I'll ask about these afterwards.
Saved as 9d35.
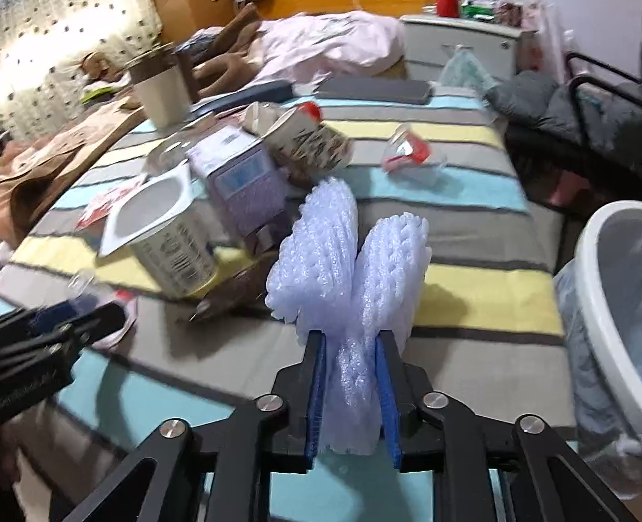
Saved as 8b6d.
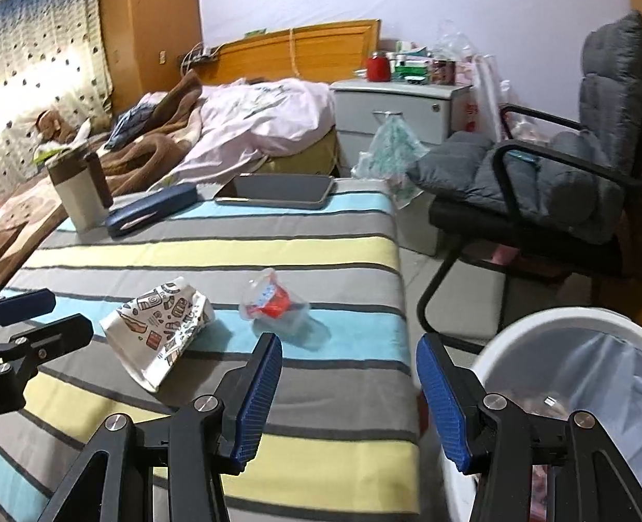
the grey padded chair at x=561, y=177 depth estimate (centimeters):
41.2
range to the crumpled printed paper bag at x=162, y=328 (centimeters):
22.4
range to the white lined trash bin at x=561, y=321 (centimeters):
20.2
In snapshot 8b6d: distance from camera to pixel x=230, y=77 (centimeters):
165.2
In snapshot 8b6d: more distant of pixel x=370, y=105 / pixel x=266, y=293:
pixel x=370, y=105
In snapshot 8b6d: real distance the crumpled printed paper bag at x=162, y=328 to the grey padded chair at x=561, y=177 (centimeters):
59.1
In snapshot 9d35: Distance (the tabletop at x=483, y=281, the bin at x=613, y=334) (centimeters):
8.6
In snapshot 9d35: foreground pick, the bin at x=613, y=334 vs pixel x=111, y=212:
bin at x=613, y=334
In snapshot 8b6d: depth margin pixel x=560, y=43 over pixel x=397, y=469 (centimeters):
56.3
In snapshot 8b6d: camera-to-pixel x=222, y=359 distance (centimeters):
21.7
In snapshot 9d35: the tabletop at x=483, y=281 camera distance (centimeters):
16.4
